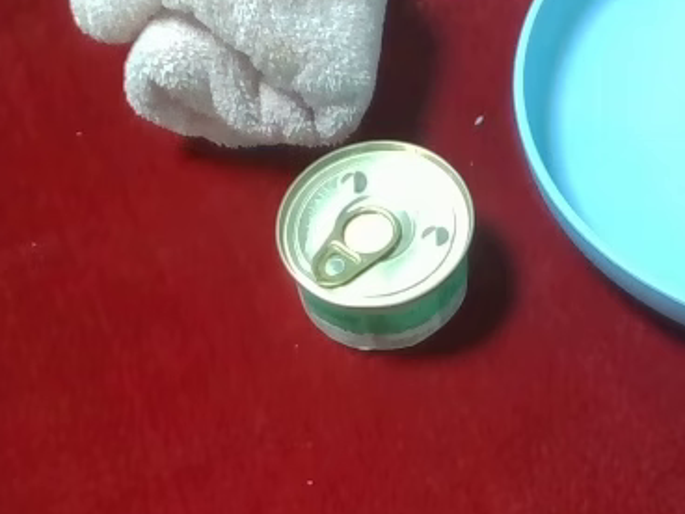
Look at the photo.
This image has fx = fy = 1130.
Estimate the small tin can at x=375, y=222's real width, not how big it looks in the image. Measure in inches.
2.6 in
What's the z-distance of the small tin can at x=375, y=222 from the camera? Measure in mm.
386 mm
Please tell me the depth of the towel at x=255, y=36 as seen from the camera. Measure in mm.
380 mm
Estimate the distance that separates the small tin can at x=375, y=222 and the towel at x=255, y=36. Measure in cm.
7.4 cm
